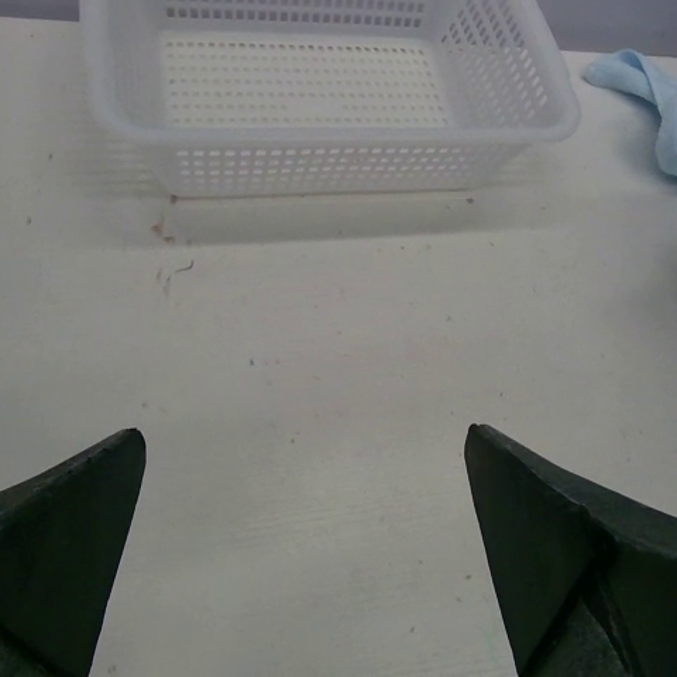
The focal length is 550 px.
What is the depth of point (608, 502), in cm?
9.2
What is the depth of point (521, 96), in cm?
44.9
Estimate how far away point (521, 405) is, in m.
0.41
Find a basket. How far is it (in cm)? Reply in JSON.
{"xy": [244, 98], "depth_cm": 48.9}
